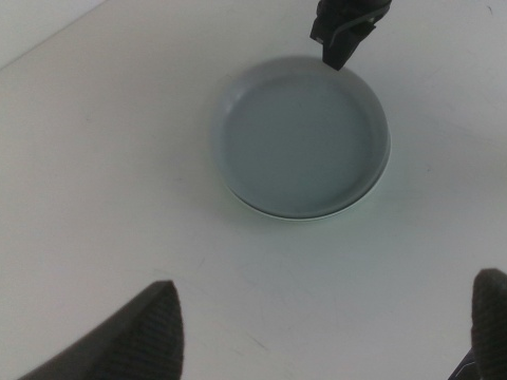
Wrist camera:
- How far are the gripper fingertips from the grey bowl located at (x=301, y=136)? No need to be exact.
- 17 in
